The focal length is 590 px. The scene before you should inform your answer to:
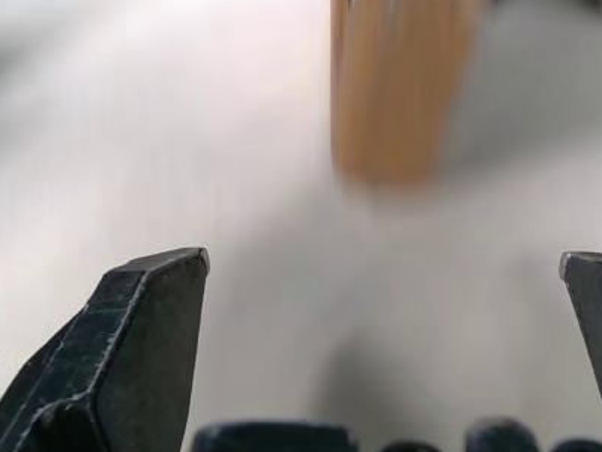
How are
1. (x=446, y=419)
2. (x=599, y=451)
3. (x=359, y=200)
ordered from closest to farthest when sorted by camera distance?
(x=599, y=451)
(x=446, y=419)
(x=359, y=200)

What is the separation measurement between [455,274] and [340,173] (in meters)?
0.054

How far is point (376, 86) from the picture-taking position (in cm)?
13.9

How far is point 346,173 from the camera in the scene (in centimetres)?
16.2

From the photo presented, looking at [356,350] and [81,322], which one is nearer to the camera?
[81,322]

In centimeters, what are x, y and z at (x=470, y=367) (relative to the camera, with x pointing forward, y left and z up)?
(11.9, -3.5, -2.9)

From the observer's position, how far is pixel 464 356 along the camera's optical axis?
0.398 ft

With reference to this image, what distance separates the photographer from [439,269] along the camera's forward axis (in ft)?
0.460

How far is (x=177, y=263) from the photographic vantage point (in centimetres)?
9.0

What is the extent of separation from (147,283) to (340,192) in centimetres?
10.0

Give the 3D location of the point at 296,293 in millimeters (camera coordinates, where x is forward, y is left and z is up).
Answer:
(147, 1, -17)

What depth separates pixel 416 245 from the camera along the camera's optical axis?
0.485ft

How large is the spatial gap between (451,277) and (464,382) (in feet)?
0.093

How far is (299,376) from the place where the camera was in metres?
0.130

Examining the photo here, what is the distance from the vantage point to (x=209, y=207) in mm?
182

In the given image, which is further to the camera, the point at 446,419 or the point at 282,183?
the point at 282,183

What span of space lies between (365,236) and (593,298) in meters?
0.072

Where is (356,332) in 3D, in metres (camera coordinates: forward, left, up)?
(0.134, -0.013, -0.024)

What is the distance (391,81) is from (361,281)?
0.157 ft

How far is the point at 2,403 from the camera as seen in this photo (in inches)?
2.45

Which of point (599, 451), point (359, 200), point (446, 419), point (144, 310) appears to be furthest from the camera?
point (359, 200)

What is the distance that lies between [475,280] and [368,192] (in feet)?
0.147

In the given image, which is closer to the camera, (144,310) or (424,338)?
(144,310)
